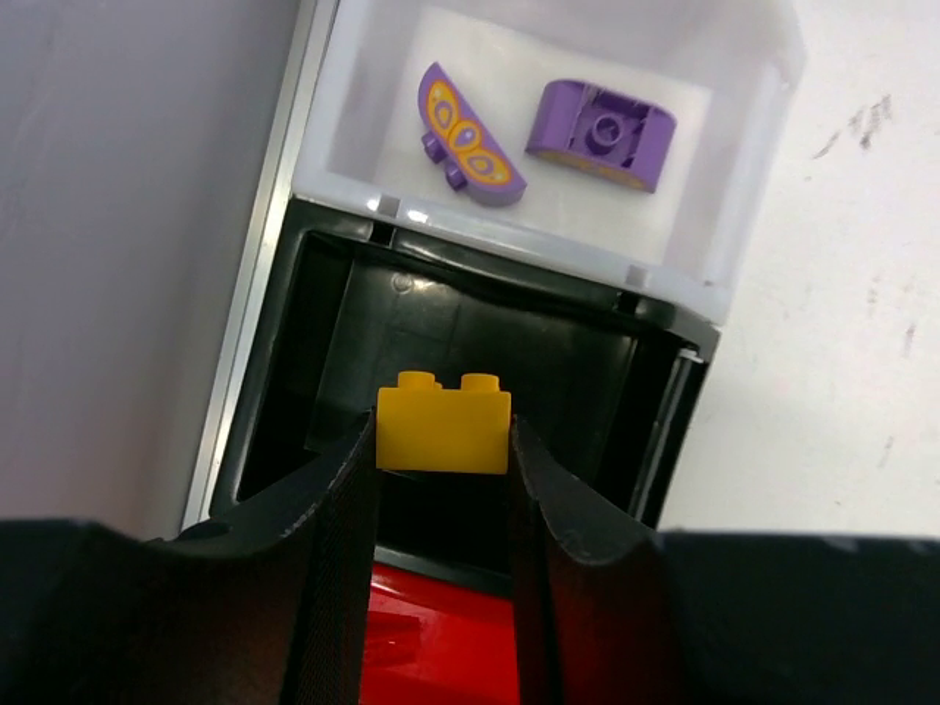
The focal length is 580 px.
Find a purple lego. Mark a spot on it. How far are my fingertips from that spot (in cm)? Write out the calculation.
Where the fingertips would meet: at (445, 424), depth ≈ 14.9 cm
Purple lego: at (456, 140), depth ≈ 23.7 cm
Forward = object depth - fingertip depth = 23.7 - 14.9 = 8.8 cm
Right of the fingertips ≈ 0.1 cm
Down from the fingertips ≈ -10.7 cm
Distance = √(forward² + right² + down²) = √(8.8² + 0.1² + (-10.7)²) = 13.9 cm
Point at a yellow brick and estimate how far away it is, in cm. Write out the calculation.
Position in the image: (432, 429)
Edge pixels: (378, 420), (509, 425)
Size in pixels = √((509 - 378)² + (425 - 420)²) = 131 px
Real size ≈ 3.1 cm
Distance from the camera = focal length × real size / size in pixels = 580 × 3.1 / 131 = 13.7 cm
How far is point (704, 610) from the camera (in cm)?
3.3
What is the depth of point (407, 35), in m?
0.26
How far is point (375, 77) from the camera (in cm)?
22.6
